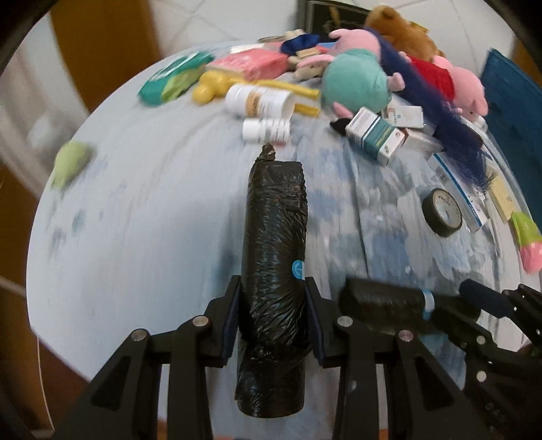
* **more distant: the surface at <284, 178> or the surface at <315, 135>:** the surface at <315, 135>
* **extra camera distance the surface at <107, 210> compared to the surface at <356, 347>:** 126 mm
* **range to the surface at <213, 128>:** 236 mm
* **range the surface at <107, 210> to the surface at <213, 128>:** 165 mm
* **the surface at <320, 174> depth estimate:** 204 mm
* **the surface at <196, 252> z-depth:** 166 mm
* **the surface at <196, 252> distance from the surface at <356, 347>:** 142 mm
